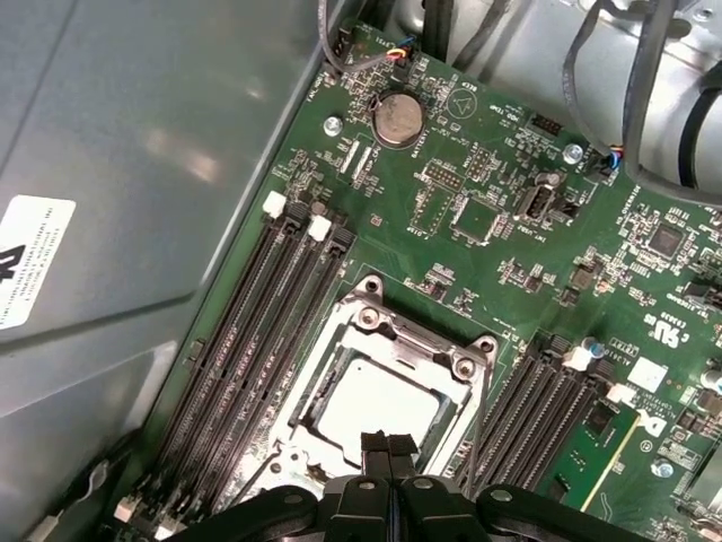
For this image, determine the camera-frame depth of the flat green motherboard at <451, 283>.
Somewhere near 19.2 centimetres.
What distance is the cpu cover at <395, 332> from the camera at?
It's roughly 18.9 centimetres from the lens.
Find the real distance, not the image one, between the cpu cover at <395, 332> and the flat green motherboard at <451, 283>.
3.2 centimetres
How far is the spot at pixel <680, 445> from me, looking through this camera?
It's roughly 19.1 centimetres from the lens.
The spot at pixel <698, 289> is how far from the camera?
Around 18.0 centimetres.
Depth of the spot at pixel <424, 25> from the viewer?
I'd say 19.3 centimetres.
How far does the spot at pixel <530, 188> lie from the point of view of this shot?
The spot at pixel <530, 188> sits about 18.5 centimetres away.
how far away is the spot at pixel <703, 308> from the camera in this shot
Estimated at 18.7 centimetres.
